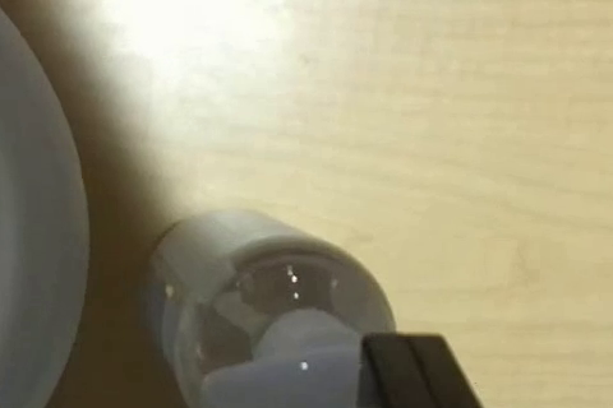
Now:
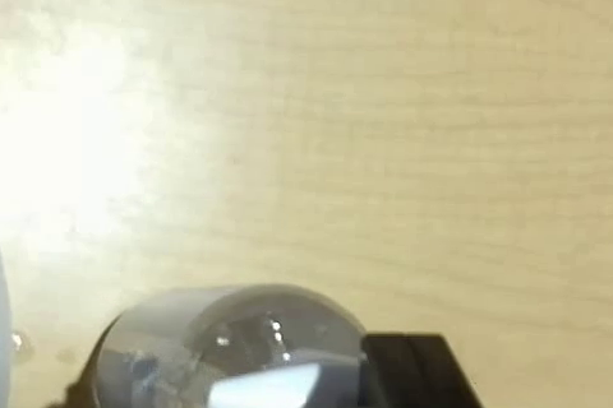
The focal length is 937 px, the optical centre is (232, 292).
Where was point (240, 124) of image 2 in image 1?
[313, 23]
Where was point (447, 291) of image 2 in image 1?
[513, 193]
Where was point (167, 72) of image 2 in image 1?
out of view
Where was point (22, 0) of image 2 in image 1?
out of view
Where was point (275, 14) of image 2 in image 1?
out of view
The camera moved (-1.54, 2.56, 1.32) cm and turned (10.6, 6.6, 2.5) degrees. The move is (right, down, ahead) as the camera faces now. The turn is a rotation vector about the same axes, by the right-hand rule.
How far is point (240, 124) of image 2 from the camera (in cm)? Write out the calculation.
Match in image 1: (313, 23)
Lens distortion: small
Corrected for the turn = (313, 23) rotated by (-10.6, -6.6, -2.5) degrees = (196, 203)
Shift in y = 203 - 124 = 79 px
Pixels from centre = 203 - 292 = -89 px
Depth = (focal length * move down - pixels from centre * move ahead) / shift = (937 * 2.56 - (-89) * 1.32) / 79 = (2398.72 - (-117.48)) / 79 = 2516.2 / 79 = 31.9 cm
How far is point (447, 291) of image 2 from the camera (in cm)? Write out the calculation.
Match in image 1: (513, 193)
Lens distortion: small
Corrected for the turn = (513, 193) rotated by (-10.6, -6.6, -2.5) degrees = (397, 358)
Shift in y = 358 - 291 = 67 px
Pixels from centre = 358 - 292 = 66 px
Depth = (focal length * move down - pixels from centre * move ahead) / shift = (937 * 2.56 - 66 * 1.32) / 67 = (2398.72 - 87.12) / 67 = 2311.6 / 67 = 34.5 cm
